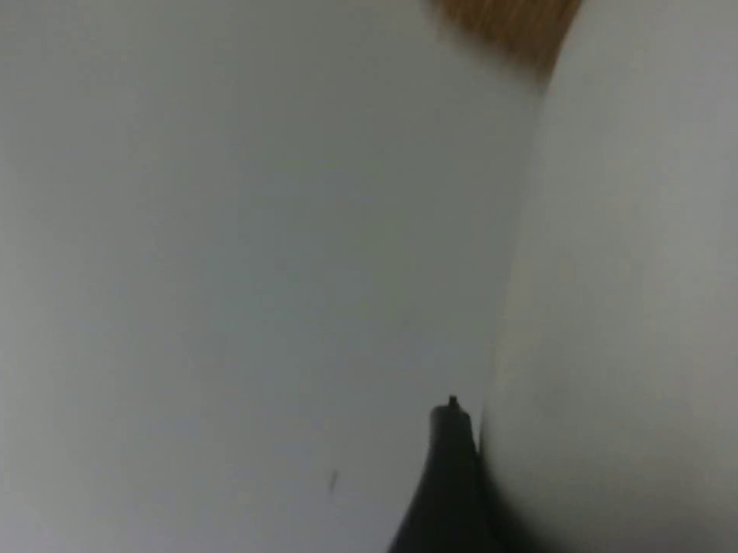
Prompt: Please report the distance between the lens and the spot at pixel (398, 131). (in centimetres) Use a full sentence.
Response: The camera sees the spot at pixel (398, 131) at a depth of 24.5 cm.

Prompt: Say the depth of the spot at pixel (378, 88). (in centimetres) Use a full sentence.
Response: The range from the camera to the spot at pixel (378, 88) is 24.2 cm.

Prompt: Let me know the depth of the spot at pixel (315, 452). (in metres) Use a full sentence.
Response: Measured from the camera, the spot at pixel (315, 452) is 0.259 m away.

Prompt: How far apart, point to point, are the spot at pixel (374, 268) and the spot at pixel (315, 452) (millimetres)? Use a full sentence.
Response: A string stretched from the spot at pixel (374, 268) to the spot at pixel (315, 452) would measure 73 mm.

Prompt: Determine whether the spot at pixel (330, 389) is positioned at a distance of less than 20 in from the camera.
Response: yes

